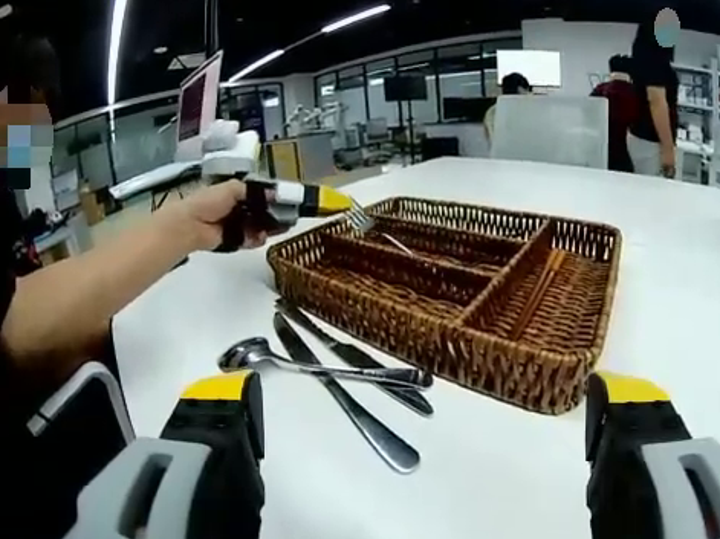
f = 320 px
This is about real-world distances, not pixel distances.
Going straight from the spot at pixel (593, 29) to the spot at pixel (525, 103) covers 4.0 m.
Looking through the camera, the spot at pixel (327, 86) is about 5.6 m away.
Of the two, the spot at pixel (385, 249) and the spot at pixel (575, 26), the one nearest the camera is the spot at pixel (385, 249).
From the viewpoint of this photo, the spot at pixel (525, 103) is 1.0 m away.
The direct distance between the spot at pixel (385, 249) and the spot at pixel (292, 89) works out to 6.5 m.
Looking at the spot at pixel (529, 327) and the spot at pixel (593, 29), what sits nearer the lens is the spot at pixel (529, 327).
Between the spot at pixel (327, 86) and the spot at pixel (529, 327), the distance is 6.5 m.
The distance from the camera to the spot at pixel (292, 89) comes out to 5.6 m.
